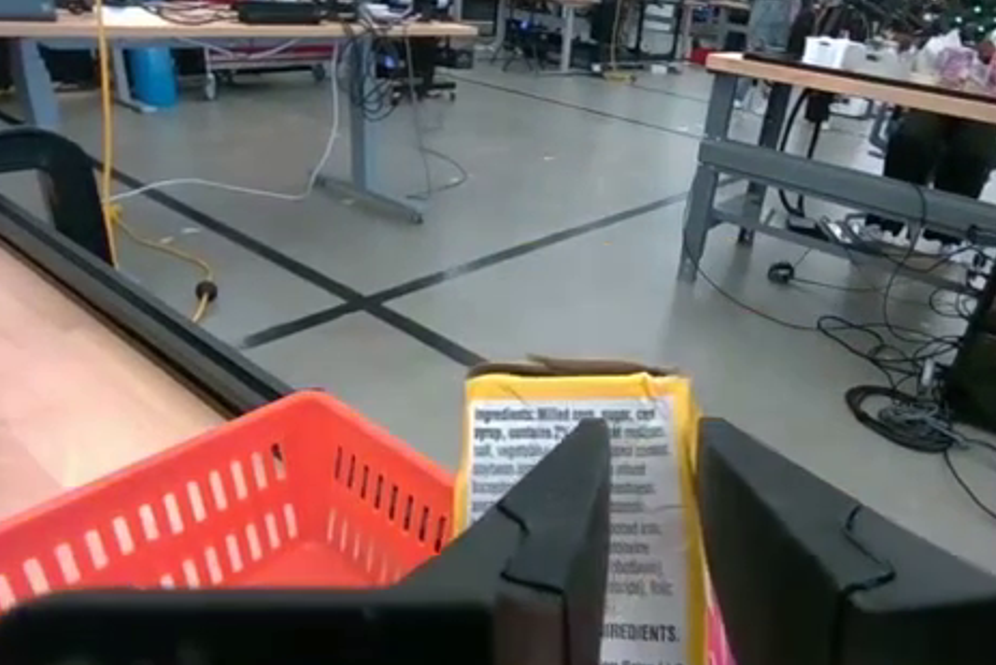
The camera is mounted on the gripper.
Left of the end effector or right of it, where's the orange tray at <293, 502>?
left
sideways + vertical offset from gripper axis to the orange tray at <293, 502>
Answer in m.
left by 0.110; down by 0.085
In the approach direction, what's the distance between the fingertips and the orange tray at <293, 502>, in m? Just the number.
0.107
